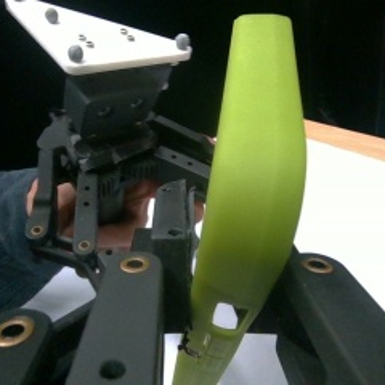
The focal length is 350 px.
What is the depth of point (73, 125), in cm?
19.7
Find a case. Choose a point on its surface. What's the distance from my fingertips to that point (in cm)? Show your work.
Where the fingertips would meet: at (198, 211), depth ≈ 11.2 cm
Case: at (255, 151), depth ≈ 5.9 cm
Ahead = object depth - fingertip depth = 5.9 - 11.2 = -5.3 cm
Right of the fingertips ≈ 0.6 cm
Down from the fingertips ≈ -1.3 cm
Total distance = sqrt(ahead^2 + right^2 + down^2) = sqrt((-5.3)^2 + 0.6^2 + (-1.3)^2) = 5.5 cm
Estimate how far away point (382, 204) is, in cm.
39.8
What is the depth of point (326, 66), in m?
1.506
